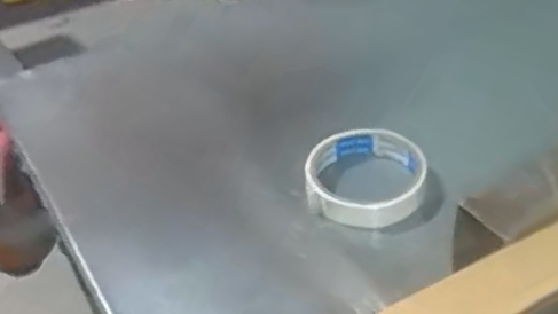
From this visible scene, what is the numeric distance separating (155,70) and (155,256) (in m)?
0.240

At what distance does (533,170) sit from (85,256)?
0.986 feet

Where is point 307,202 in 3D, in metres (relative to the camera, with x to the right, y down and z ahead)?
(0.021, 0.033, 0.490)

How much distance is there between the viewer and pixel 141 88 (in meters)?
0.633

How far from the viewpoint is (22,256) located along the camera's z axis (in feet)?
2.383

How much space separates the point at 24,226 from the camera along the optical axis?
69.1 centimetres

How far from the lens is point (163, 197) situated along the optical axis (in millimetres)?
513

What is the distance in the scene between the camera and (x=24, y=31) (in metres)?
2.585

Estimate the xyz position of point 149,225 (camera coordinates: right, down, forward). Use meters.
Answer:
(-0.090, 0.048, 0.494)

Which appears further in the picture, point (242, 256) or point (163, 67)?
point (163, 67)

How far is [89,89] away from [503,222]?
432 mm

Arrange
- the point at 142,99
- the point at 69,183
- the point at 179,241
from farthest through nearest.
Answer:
the point at 142,99, the point at 69,183, the point at 179,241

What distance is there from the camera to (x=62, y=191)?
0.541 m

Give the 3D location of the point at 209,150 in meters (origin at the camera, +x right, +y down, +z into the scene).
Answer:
(-0.054, -0.005, 0.544)

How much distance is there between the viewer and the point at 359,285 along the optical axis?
0.429 m

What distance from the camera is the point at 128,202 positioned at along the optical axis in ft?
1.698

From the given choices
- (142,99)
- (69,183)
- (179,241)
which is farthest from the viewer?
(142,99)

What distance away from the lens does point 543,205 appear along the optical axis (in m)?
0.356

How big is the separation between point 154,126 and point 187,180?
0.083 m

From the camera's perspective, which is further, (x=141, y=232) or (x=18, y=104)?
(x=18, y=104)

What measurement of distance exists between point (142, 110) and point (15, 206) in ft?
0.583

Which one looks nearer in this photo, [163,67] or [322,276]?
[322,276]

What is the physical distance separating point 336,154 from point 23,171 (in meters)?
0.335
